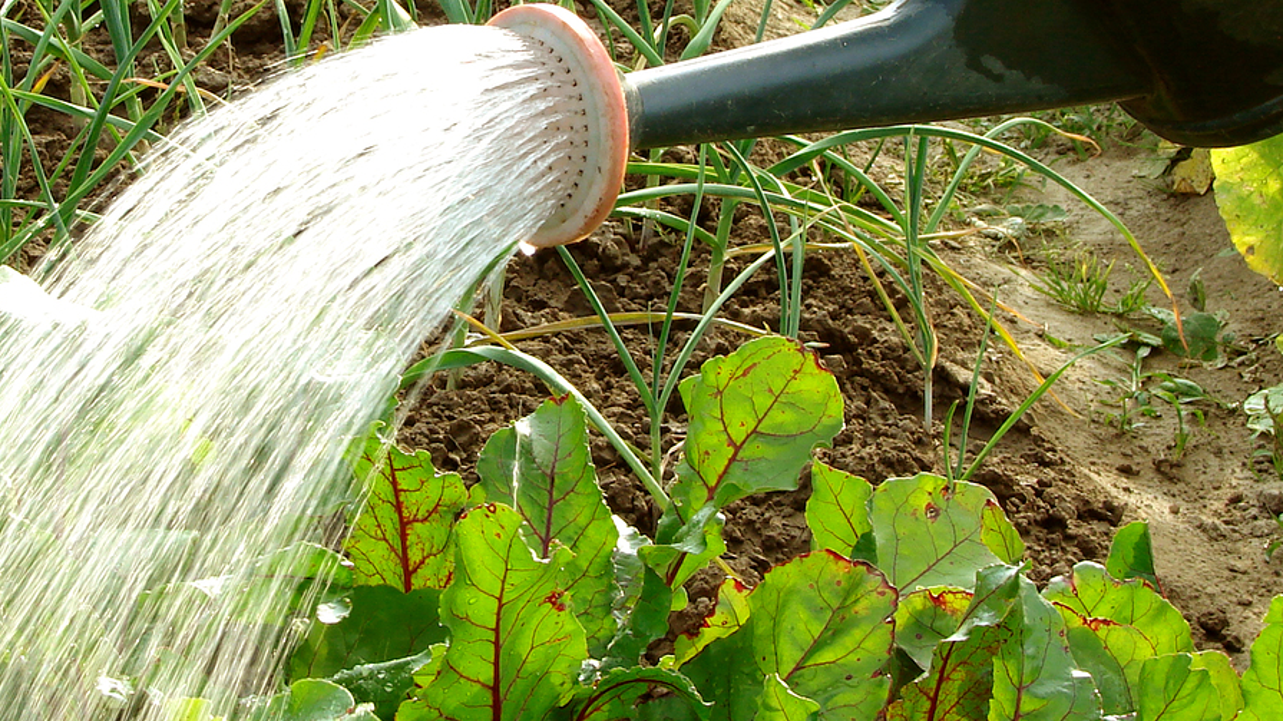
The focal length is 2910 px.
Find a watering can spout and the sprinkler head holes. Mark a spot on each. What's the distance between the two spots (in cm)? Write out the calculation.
Watering can spout: at (908, 52), depth ≈ 112.7 cm
Sprinkler head holes: at (576, 121), depth ≈ 110.7 cm
Gap in the image plane ≈ 13.2 cm
Depth gap = 112.7 - 110.7 = 2.0 cm
Total distance = √(gap in the image plane² + depth gap²) = √(13.2² + 2.0²) = 13.4 cm
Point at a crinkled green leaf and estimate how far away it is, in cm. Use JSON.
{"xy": [496, 650], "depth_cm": 102.8}
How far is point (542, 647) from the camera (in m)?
1.025
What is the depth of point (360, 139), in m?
1.153
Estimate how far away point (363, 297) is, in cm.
115.5
